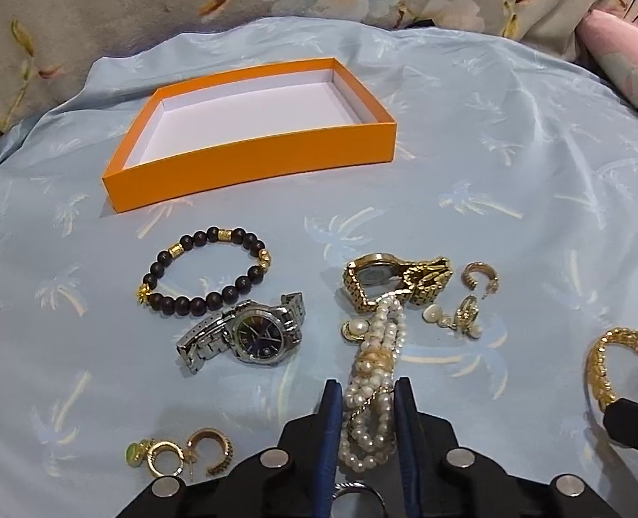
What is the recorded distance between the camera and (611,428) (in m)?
0.093

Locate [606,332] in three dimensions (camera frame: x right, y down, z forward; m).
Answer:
(0.137, 0.032, 0.131)

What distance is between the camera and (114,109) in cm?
37.4

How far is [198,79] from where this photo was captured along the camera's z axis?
1.131 ft

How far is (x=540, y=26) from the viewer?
1.618 ft

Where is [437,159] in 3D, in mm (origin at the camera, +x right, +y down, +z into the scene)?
(87, -76, 255)

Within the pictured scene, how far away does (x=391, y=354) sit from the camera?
13.2 centimetres

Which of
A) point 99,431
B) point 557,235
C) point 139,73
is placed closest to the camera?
point 99,431

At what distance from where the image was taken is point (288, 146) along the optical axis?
225 millimetres

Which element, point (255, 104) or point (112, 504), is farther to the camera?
point (255, 104)

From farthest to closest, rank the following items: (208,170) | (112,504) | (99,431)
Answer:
(208,170) → (99,431) → (112,504)

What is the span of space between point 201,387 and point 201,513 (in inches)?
2.98

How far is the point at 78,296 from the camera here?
0.175 meters

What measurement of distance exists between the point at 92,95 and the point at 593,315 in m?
0.544

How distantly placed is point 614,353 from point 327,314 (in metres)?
0.140

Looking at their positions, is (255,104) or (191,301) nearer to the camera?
(191,301)

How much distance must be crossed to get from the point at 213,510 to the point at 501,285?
0.158m

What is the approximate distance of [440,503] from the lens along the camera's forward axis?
0.196 ft

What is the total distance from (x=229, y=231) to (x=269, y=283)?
0.142 ft

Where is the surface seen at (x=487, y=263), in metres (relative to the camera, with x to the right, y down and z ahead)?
(0.087, 0.001, 0.174)

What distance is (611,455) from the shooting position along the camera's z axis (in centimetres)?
9.2

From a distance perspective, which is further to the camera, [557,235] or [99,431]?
[557,235]

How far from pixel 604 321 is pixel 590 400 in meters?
0.050
